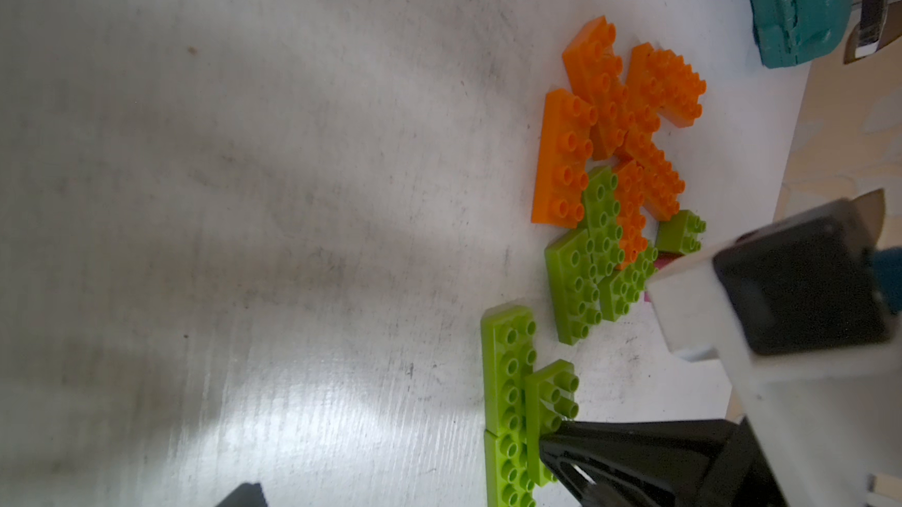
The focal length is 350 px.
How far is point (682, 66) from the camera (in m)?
0.24
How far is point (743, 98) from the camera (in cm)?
35.7
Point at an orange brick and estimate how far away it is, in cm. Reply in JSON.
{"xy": [569, 113], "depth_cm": 17.9}
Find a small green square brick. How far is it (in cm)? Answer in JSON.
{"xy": [679, 232], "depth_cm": 27.8}
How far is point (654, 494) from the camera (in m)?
0.15
